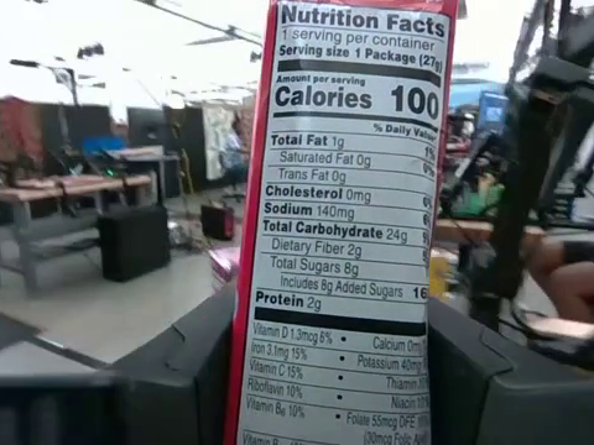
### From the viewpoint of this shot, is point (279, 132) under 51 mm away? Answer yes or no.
No

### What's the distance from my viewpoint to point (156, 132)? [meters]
4.372 m

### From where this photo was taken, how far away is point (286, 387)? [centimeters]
7.1 cm

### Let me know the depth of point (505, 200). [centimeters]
59.8 cm

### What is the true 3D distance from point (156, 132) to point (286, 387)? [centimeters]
468.4 cm

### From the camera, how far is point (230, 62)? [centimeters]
489.8 cm

